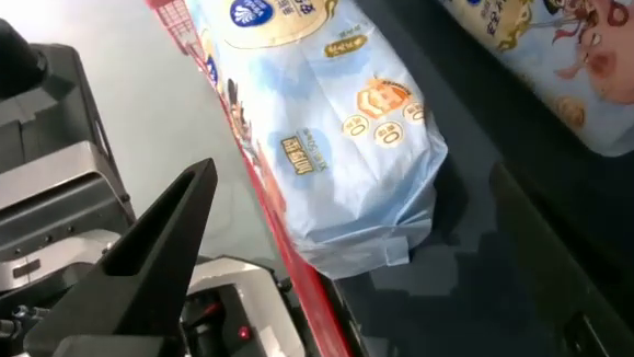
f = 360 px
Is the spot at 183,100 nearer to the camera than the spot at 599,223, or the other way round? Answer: The spot at 599,223.
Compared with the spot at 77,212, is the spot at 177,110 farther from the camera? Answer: Yes.
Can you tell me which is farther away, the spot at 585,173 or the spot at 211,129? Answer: The spot at 211,129.
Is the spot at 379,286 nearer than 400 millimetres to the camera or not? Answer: Yes.
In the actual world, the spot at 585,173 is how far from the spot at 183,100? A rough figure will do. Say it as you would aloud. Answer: One thousand three hundred seventy-four millimetres.
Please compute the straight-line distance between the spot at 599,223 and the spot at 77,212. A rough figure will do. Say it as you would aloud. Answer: Four hundred ninety-four millimetres.
